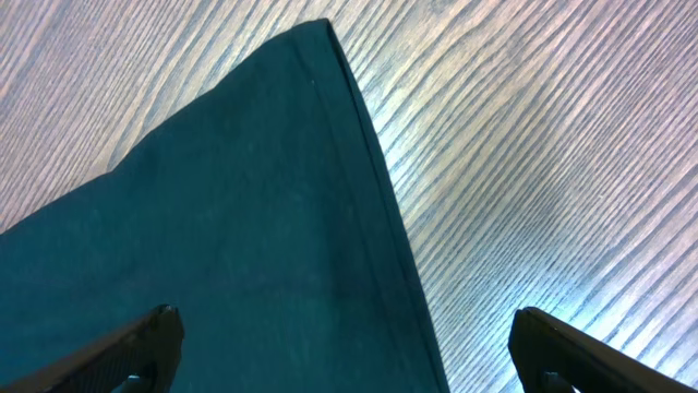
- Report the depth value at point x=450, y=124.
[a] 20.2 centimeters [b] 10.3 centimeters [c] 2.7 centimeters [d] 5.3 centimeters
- a
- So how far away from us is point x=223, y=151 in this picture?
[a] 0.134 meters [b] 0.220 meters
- b
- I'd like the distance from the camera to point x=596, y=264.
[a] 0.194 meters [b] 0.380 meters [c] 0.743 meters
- a
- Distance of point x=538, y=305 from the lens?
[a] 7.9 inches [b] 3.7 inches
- a
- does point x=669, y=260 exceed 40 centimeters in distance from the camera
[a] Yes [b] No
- b
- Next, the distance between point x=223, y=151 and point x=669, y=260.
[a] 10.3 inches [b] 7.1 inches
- a
